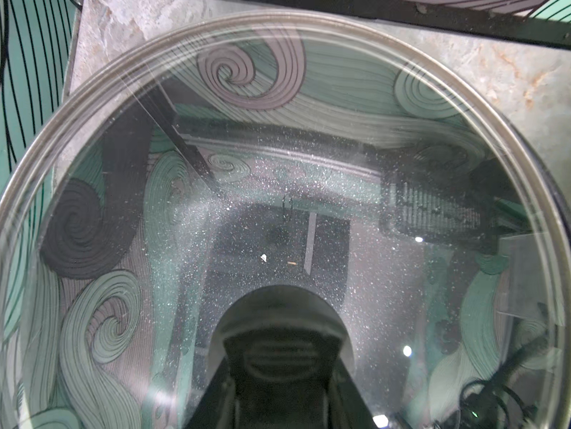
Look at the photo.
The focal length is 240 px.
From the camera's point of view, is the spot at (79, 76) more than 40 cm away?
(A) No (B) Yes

(A)

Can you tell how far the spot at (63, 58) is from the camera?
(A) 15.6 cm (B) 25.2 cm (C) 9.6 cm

(B)

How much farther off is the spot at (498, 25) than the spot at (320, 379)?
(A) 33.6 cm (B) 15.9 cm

(B)

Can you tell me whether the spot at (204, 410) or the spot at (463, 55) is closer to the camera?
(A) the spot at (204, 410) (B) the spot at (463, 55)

(A)

